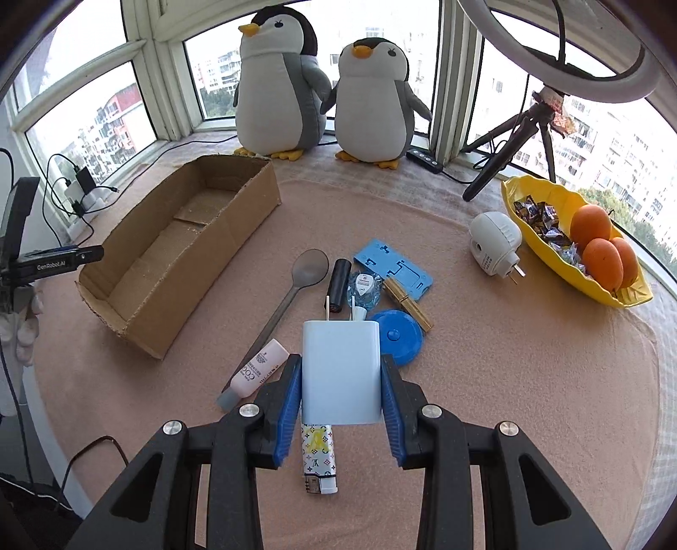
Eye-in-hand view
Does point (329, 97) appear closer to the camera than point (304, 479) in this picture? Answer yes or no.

no

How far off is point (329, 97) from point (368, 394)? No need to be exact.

416 mm

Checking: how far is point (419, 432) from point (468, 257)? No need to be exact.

245 mm

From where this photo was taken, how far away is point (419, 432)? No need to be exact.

71 mm

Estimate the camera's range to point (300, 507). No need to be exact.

146 mm

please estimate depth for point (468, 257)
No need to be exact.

267 mm

